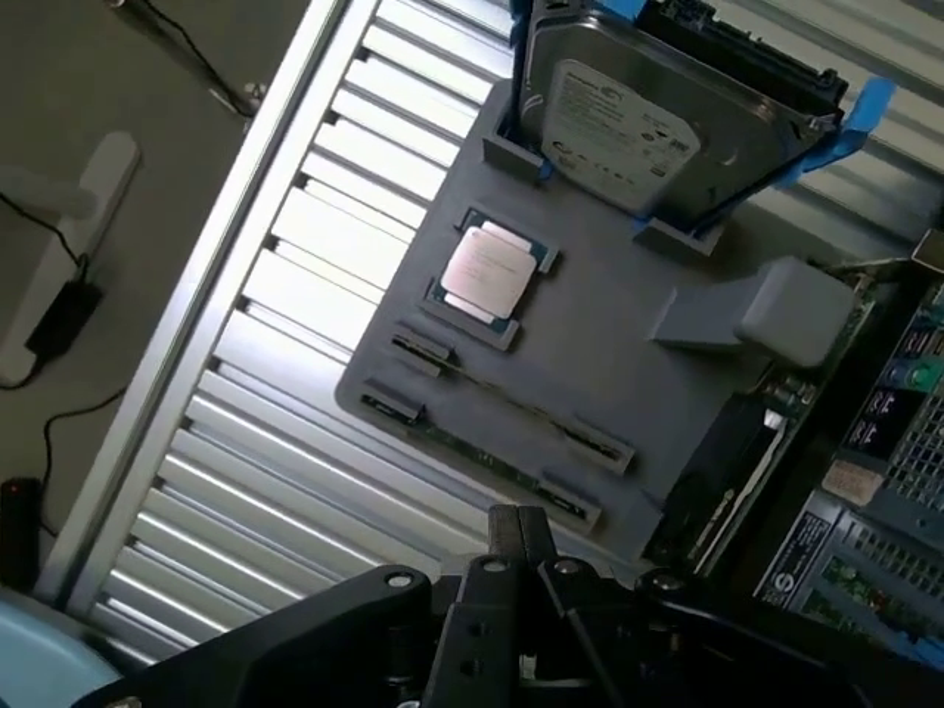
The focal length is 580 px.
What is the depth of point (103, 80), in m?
1.28
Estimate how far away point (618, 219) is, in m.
0.32
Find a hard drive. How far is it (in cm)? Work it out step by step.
Pixel: (667, 111)
Endpoints: (528, 35), (786, 170)
Size in the image = sqrt((786 - 528)^2 + (170 - 35)^2) = 291 px
True size: about 10.1 cm
Distance from the camera = focal length * true size / size in the image = 580 * 10.1 / 291 = 20.1 cm
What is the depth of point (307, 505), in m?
0.35
